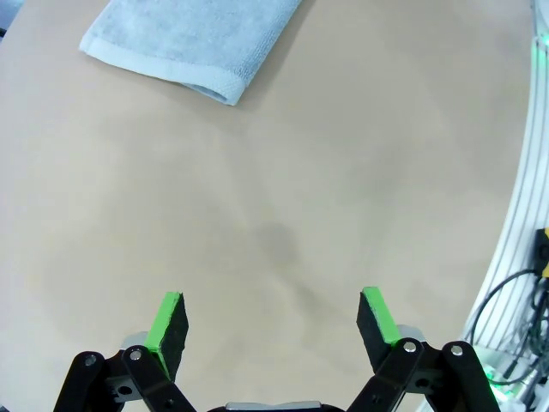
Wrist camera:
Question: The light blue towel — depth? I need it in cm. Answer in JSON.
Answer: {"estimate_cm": 23.2}

